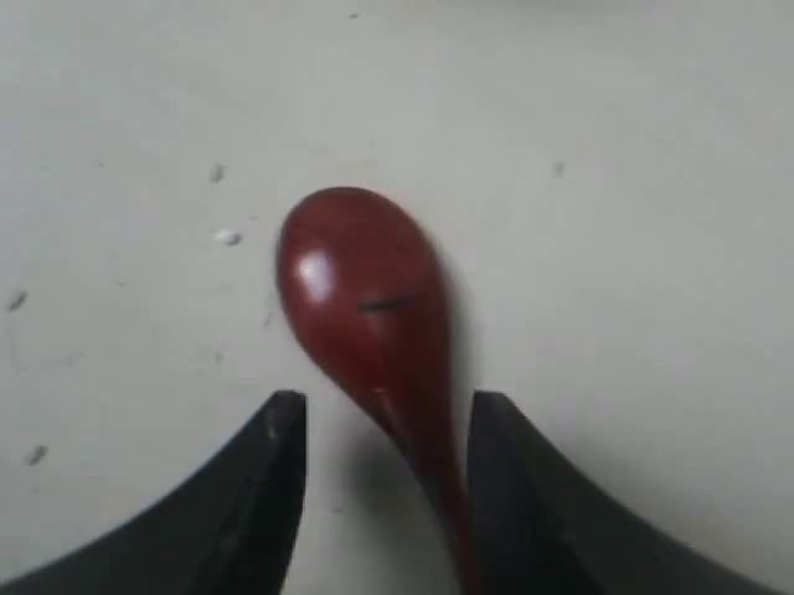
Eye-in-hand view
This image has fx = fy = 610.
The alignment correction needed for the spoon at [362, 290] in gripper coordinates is 6 mm left and 20 mm up.
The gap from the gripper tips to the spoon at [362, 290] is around 33 mm.
